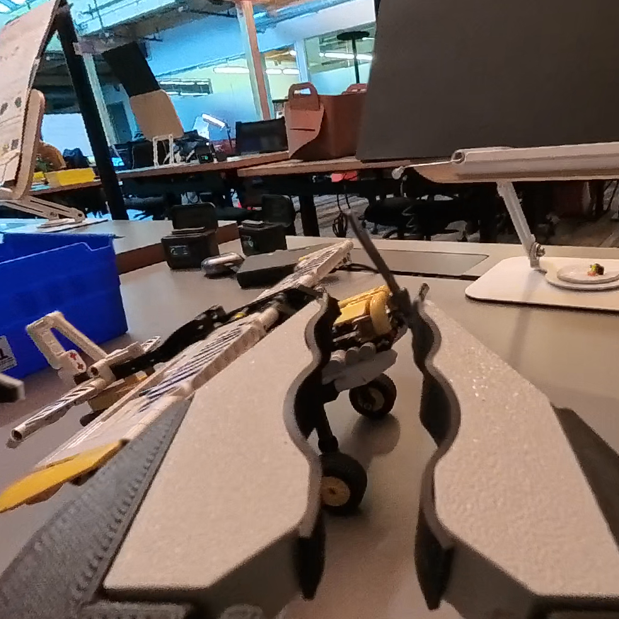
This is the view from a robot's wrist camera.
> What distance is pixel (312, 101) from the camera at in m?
2.381
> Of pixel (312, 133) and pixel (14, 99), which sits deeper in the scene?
pixel (312, 133)
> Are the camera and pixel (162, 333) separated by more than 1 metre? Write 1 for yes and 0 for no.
0
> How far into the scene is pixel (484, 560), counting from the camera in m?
0.062
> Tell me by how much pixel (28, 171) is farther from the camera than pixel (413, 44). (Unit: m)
0.653
